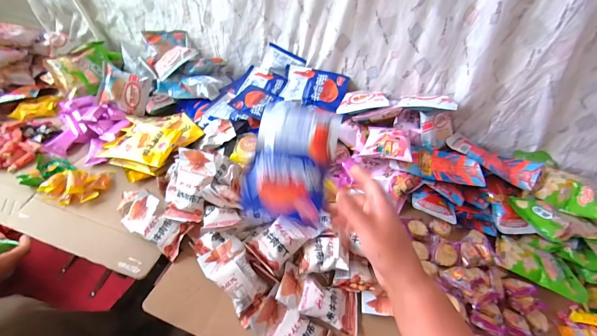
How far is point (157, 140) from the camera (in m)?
0.649
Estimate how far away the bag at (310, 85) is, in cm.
75.2
